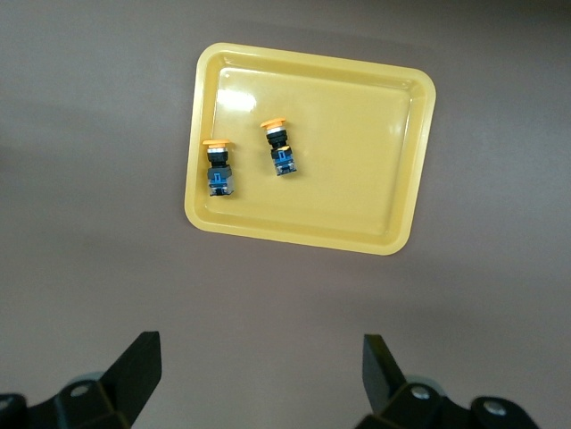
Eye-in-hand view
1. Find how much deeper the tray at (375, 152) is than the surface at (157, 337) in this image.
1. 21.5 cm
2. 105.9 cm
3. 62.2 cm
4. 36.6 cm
4.
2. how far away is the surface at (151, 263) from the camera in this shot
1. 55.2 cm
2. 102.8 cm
1.
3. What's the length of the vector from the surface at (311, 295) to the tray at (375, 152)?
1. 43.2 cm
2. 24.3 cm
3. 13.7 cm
2.
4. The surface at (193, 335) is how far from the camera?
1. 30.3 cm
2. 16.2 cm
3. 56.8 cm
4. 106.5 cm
3.
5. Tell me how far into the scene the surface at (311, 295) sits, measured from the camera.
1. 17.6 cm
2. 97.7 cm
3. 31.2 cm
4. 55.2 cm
4.
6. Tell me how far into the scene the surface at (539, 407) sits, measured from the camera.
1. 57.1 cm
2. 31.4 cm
1.
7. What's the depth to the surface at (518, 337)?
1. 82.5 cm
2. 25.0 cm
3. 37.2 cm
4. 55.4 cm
4.
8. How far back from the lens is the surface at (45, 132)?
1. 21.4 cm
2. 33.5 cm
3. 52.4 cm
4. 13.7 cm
3.
